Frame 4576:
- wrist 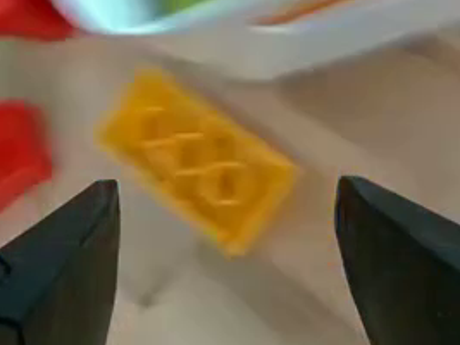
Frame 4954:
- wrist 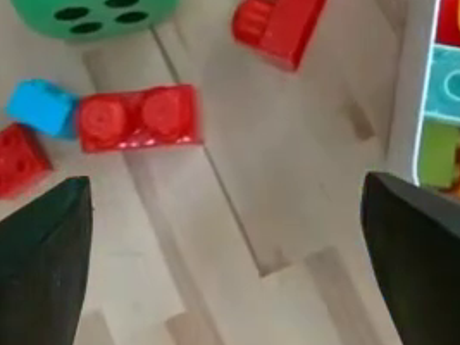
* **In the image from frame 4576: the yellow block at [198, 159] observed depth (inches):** 7
